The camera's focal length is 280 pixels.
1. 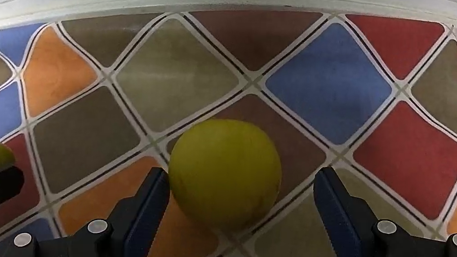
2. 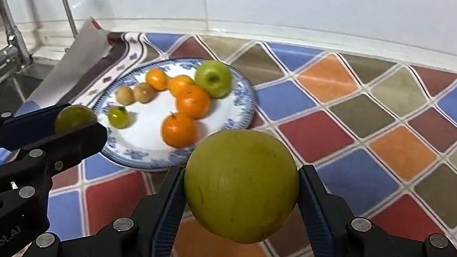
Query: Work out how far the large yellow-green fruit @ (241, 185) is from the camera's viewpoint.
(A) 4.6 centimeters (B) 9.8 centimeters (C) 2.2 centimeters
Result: B
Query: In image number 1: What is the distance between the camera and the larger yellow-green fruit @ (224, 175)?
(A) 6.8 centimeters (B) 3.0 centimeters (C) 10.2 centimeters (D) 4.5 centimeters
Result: C
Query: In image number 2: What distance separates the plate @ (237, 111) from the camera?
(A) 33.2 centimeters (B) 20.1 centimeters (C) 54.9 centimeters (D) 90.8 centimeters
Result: A
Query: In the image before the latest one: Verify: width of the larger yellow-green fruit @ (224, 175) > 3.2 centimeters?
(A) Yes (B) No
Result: A
